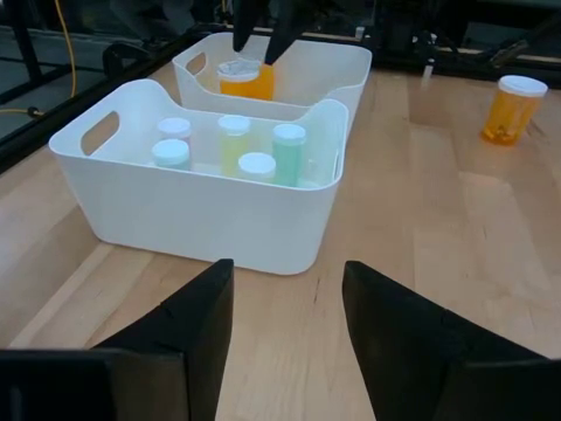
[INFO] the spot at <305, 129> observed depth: 332 mm.
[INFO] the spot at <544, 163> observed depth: 422 mm.
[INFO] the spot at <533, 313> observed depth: 260 mm.
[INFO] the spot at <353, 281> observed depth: 95 mm.
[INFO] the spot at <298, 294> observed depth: 258 mm.
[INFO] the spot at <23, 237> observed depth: 278 mm.
